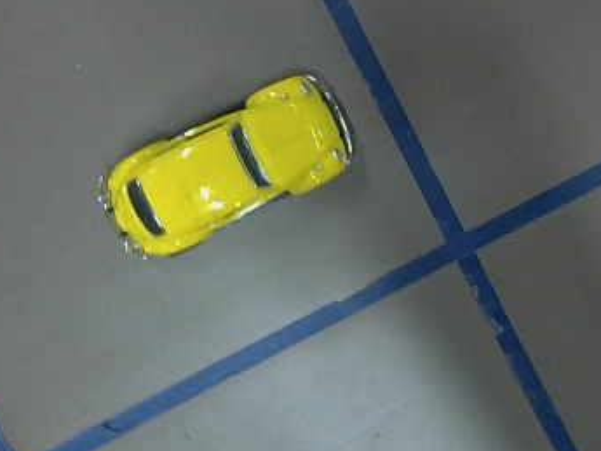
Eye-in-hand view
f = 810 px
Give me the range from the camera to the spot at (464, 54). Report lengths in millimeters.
361 millimeters.
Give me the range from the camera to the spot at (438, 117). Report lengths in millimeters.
367 millimeters.
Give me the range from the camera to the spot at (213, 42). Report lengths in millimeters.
372 millimeters.
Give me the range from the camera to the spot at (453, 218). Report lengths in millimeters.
374 millimeters.
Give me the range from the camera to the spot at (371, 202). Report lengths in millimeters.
377 millimeters.
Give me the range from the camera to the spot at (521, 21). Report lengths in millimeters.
356 millimeters.
